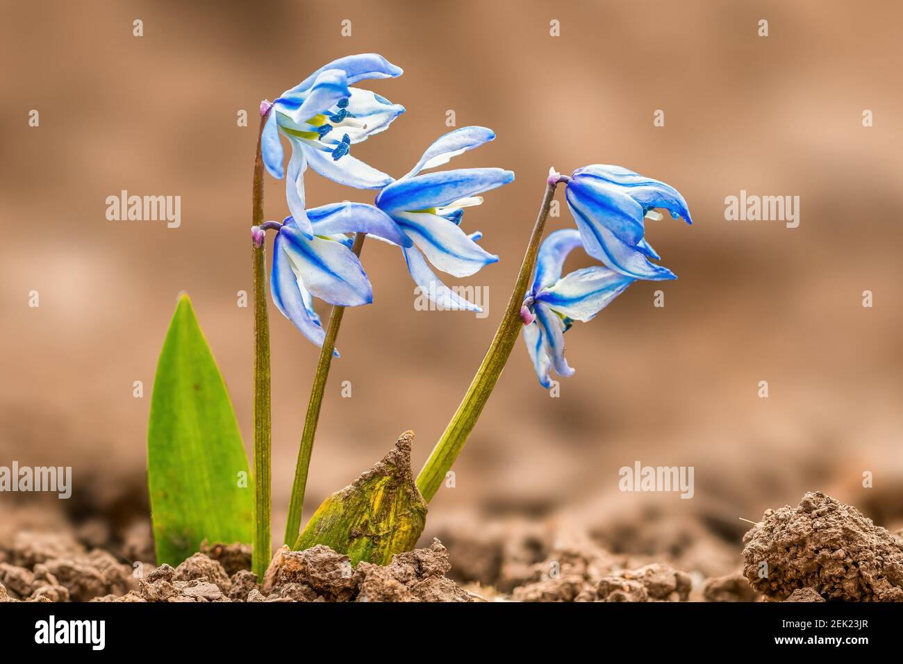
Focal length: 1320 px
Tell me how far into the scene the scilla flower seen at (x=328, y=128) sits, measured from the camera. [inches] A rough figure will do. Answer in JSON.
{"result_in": 7}
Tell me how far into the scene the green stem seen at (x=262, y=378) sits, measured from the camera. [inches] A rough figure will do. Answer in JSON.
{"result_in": 7}
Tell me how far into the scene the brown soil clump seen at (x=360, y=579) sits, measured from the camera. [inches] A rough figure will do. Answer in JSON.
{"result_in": 7}
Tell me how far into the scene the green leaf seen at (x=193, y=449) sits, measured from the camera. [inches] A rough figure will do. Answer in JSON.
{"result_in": 8}
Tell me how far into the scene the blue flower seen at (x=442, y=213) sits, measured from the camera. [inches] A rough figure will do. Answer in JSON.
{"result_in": 7}
